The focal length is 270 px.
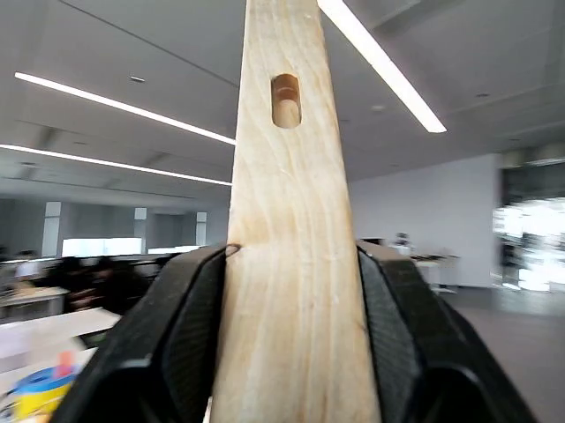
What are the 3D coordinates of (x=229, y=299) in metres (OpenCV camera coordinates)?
(-0.016, 0.019, 0.075)

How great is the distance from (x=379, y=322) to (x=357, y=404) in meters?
0.020

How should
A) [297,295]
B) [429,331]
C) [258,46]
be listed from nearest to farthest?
[429,331]
[297,295]
[258,46]

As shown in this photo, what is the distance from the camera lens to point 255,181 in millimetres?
91

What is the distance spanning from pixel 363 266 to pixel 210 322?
0.045 meters

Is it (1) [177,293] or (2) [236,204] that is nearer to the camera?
(1) [177,293]

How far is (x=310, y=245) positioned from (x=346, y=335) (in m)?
0.027

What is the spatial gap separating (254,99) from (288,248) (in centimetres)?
5.9

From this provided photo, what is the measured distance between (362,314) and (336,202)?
1.39 inches

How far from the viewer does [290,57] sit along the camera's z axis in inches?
4.27

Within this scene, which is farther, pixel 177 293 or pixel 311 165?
pixel 311 165

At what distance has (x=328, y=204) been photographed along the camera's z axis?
3.41 inches

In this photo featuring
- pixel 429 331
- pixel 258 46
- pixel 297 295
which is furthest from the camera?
pixel 258 46

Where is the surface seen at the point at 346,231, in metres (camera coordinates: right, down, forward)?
(0.018, 0.000, 0.083)

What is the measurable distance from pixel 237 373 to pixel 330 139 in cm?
7.9

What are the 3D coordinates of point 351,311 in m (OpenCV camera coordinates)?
(0.017, 0.022, 0.072)

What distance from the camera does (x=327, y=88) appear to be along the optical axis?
0.103 metres

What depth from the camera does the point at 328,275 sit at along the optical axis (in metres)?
0.077

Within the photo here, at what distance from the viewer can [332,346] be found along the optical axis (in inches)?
2.71

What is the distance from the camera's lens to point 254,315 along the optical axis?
0.239 feet

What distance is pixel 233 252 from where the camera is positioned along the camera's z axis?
0.080 m

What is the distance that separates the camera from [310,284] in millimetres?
76

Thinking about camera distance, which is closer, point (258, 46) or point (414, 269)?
point (414, 269)
